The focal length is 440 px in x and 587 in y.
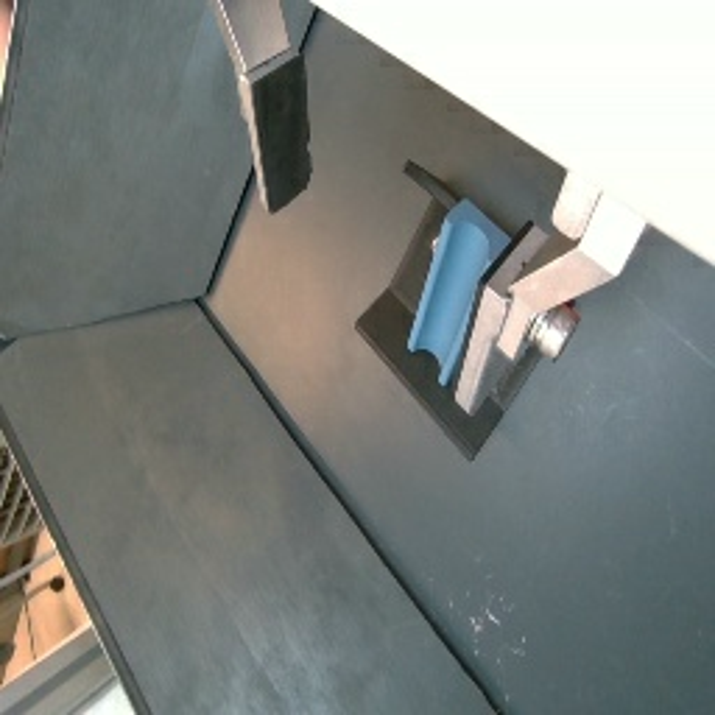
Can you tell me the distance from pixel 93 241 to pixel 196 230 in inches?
4.05

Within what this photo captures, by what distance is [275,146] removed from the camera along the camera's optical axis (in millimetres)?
146

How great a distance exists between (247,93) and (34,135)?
37.4 centimetres

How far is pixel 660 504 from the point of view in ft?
0.943

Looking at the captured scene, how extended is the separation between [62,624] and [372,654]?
2.598 meters

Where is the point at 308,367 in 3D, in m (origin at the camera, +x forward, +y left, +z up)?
(0.421, 0.039, -0.007)

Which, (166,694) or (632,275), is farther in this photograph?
(166,694)

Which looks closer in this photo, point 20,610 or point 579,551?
point 579,551

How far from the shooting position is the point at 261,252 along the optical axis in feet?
1.435

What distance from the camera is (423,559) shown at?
1.239ft

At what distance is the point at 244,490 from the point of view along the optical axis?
40.7 cm

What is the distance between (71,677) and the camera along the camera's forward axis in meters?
0.382

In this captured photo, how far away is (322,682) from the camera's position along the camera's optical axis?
1.154 feet

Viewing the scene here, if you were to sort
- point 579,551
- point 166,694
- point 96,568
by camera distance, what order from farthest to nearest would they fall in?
point 96,568 → point 166,694 → point 579,551

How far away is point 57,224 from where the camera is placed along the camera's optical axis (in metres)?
0.425

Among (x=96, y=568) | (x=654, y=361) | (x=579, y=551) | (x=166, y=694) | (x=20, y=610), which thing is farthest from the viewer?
(x=20, y=610)

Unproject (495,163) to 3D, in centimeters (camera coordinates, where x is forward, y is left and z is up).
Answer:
(32.1, -10.8, 10.8)

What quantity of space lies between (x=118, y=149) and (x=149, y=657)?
339 millimetres

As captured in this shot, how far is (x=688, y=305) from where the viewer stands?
0.272m

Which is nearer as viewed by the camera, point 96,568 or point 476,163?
point 476,163

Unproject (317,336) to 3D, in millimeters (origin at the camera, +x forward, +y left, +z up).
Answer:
(413, 31, 15)

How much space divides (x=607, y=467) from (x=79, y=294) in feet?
1.647

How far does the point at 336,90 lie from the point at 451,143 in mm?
112
